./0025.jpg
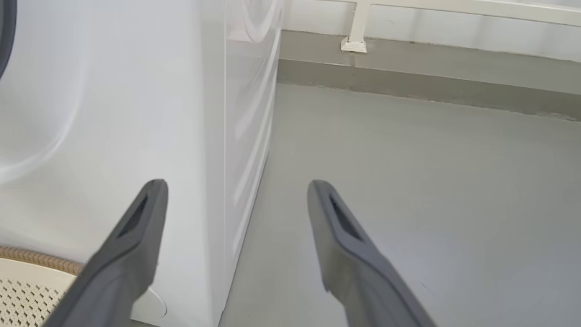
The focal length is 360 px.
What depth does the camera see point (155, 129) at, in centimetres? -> 23.4
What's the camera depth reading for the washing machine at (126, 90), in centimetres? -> 21.7
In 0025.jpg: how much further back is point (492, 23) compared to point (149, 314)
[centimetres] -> 74.0
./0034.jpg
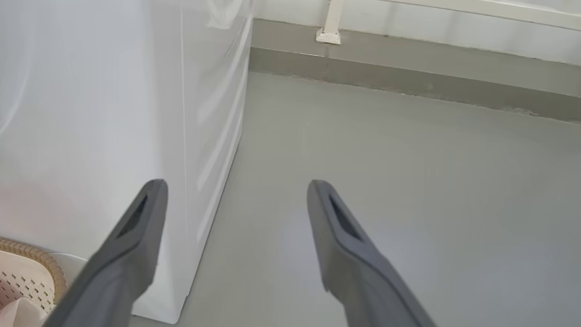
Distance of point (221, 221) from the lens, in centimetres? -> 58.6
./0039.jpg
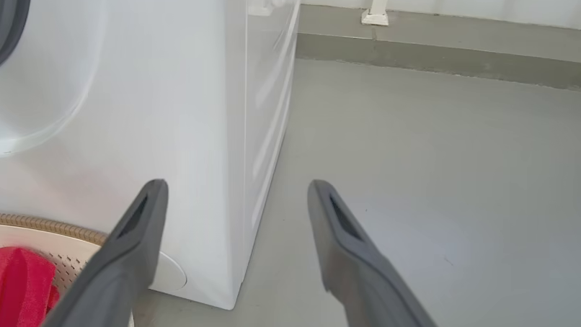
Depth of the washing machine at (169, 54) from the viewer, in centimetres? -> 21.3
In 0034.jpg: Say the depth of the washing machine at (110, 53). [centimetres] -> 19.7
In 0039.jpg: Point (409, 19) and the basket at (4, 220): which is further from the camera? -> point (409, 19)
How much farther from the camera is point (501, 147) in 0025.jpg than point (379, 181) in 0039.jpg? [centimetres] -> 21.9
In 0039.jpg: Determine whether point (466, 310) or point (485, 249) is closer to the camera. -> point (466, 310)
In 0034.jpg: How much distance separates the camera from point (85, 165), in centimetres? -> 25.6
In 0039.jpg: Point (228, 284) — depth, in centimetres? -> 38.8
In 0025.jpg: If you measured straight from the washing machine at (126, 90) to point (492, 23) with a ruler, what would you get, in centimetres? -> 121.6
